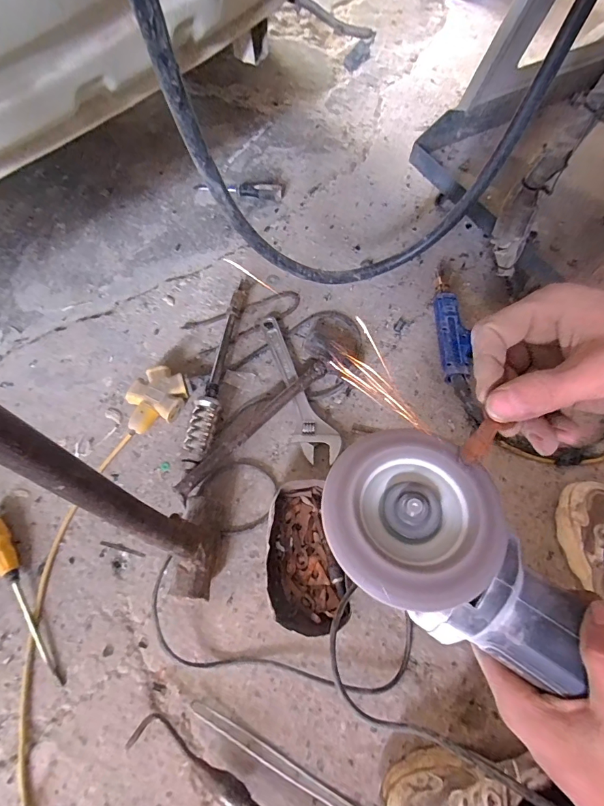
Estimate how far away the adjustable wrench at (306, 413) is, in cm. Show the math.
Edge pixels: (263, 321), (337, 457)
Physical size across the view ≈ 26.5 cm
Size in the image = √((337 - 263)² + (457 - 321)²) = 155 px
Focal length ≈ 390 px
Distance from the camera = focal length × physical size / size in the image = 390 × 26.5 / 155 = 66.7 cm
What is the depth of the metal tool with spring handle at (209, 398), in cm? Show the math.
Edge pixels: (242, 279), (190, 469)
Physical size across the view ≈ 34.2 cm
Size in the image = √((242 - 190)² + (469 - 279)²) = 197 px
Distance from the camera = focal length × physical size / size in the image = 390 × 34.2 / 197 = 67.7 cm
